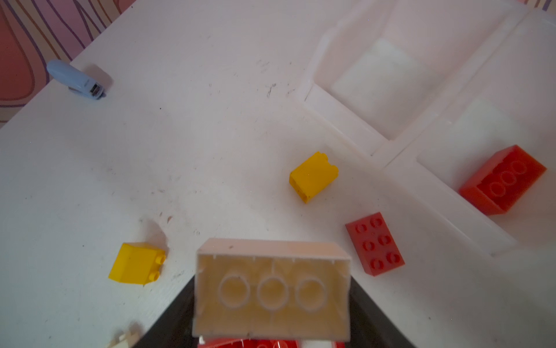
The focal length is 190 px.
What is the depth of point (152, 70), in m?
0.298
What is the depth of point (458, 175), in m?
0.213
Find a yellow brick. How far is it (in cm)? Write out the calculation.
Location: (313, 175)
Opposite edges: (302, 163), (323, 188)
Size in the image = √((323 − 302)² + (188 − 163)²) = 33 px
Physical size ≈ 3.2 cm
Depth = focal length × physical size ÷ size in the image = 190 × 3.2 ÷ 33 = 18.4 cm
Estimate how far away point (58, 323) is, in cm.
20.8
